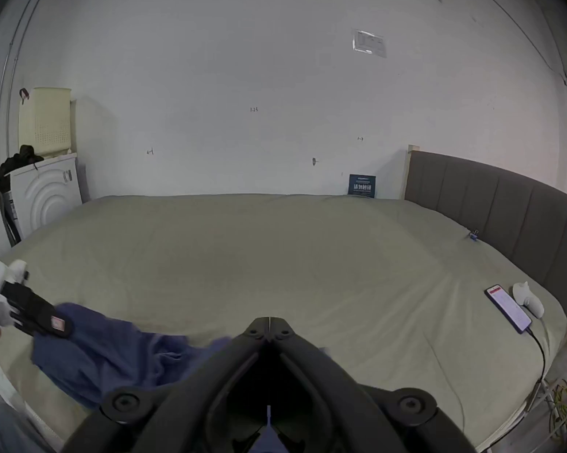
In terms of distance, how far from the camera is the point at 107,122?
0.908 m

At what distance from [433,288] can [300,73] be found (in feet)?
3.750

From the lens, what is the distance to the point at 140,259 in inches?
17.28

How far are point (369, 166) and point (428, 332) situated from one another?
1.062 metres

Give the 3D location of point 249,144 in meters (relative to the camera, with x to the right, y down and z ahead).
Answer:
(-0.182, -0.450, 1.064)

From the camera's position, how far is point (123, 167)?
1.035 metres

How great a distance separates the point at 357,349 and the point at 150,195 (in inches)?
52.46

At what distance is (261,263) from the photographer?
0.472 meters

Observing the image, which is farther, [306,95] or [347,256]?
[306,95]

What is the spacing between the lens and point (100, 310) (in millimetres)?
262

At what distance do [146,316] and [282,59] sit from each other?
1253 mm

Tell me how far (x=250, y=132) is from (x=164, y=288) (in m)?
0.934

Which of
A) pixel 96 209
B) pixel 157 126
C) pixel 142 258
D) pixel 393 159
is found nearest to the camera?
pixel 142 258

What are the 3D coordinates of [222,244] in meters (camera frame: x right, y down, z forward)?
(-0.165, 0.050, 0.545)

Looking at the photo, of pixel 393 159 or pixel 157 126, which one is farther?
pixel 393 159

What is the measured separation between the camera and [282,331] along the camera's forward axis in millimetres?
91

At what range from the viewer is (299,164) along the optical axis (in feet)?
3.689

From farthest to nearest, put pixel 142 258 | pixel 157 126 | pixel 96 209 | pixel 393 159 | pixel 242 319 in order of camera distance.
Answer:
pixel 393 159, pixel 157 126, pixel 96 209, pixel 142 258, pixel 242 319

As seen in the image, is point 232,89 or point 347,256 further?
point 232,89

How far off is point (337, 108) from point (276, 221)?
0.781 m

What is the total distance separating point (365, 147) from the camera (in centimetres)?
110.6

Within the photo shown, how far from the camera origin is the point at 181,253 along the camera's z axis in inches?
19.07

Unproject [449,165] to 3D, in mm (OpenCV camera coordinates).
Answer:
(774, -284, 740)
